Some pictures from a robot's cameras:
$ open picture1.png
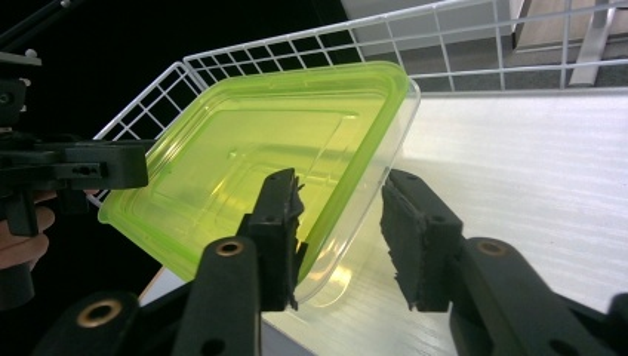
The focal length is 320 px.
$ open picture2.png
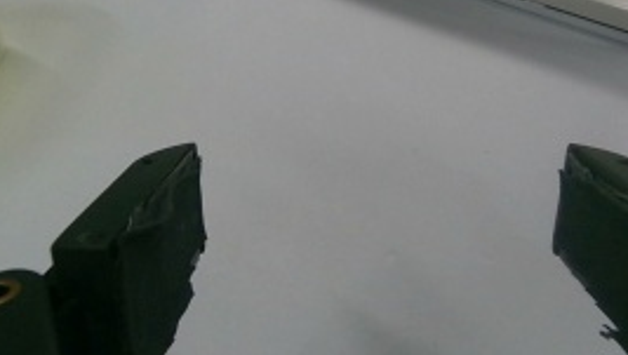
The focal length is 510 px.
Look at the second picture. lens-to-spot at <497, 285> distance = 6.1 inches
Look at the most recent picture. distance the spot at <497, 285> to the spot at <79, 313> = 4.8 inches
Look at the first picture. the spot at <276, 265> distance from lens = 2.9 inches
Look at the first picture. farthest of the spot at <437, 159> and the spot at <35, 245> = the spot at <437, 159>
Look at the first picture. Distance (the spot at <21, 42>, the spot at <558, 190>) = 44.9 inches
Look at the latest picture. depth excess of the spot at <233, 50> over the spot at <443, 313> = 3.2 inches
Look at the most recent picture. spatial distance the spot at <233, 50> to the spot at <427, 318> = 5.7 inches
